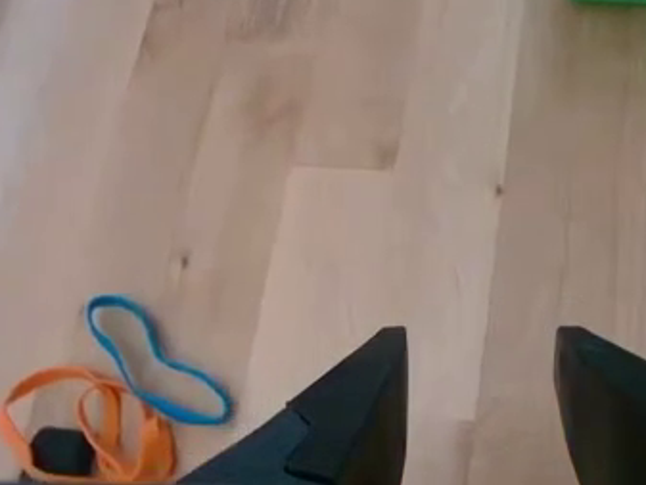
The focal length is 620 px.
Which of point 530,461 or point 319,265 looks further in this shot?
point 319,265

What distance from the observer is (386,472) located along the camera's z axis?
0.081 m

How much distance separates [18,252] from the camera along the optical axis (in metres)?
0.315

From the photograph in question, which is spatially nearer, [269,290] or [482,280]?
[482,280]

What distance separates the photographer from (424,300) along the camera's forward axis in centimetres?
24.4

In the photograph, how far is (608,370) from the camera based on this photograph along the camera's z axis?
81mm

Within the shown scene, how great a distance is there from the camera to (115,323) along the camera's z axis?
286 mm

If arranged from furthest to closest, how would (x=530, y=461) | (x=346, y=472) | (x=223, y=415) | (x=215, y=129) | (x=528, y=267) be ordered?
1. (x=215, y=129)
2. (x=223, y=415)
3. (x=528, y=267)
4. (x=530, y=461)
5. (x=346, y=472)

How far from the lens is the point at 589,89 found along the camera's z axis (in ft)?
0.816

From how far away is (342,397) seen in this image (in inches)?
3.05

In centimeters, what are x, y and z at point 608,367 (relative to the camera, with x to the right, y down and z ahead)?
(4.0, 1.8, 8.2)

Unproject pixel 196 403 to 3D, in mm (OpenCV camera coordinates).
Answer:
(-50, 66, 262)

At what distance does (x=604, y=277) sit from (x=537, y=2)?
0.425 ft

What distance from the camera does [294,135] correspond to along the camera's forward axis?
28.7 centimetres

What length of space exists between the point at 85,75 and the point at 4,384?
0.153 m

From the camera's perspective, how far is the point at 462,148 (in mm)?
259

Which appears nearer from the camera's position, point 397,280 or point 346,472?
point 346,472

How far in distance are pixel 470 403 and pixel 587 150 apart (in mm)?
112

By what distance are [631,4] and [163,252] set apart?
232mm

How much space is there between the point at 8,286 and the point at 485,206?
8.67 inches

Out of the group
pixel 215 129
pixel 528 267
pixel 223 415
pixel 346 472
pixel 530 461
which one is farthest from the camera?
pixel 215 129

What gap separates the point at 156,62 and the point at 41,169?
7.6cm

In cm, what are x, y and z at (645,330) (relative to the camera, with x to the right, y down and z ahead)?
(11.9, 3.3, 21.3)
